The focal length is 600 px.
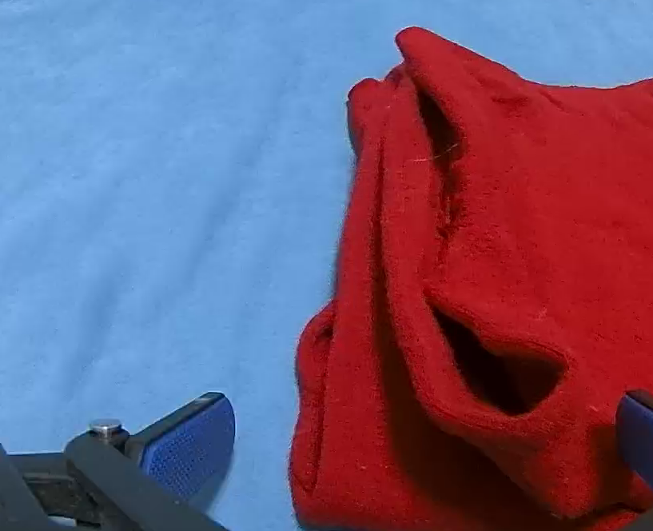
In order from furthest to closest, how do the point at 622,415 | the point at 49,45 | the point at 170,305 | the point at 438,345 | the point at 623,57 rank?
1. the point at 623,57
2. the point at 49,45
3. the point at 170,305
4. the point at 438,345
5. the point at 622,415

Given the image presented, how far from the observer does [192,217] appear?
0.220 meters

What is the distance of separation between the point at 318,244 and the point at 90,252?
8.4cm

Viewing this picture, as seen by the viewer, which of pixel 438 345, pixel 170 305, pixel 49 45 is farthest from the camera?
pixel 49 45

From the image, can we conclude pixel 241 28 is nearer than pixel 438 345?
No

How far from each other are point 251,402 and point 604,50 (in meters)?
0.418

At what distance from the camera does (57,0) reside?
1.047 ft

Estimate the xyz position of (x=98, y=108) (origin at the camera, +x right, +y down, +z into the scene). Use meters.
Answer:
(-0.108, -0.071, 0.256)

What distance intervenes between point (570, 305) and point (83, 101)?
0.228 meters

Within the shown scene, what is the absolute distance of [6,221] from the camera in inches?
7.94

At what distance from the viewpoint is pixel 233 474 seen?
15.6 cm

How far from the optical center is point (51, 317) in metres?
0.179

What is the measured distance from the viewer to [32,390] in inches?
6.29

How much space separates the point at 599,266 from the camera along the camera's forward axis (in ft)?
0.639

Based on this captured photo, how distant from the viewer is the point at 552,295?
179 millimetres

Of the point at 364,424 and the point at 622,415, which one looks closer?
the point at 622,415

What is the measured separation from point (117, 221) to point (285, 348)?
0.081 metres

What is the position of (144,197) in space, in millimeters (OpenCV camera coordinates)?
(-71, -26, 223)

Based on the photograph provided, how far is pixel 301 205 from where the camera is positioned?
0.235 meters

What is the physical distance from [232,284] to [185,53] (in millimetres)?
159

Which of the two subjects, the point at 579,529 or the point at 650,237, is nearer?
the point at 579,529

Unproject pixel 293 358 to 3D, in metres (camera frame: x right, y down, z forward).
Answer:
(-0.011, 0.029, 0.187)

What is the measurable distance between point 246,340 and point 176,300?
2.8 centimetres
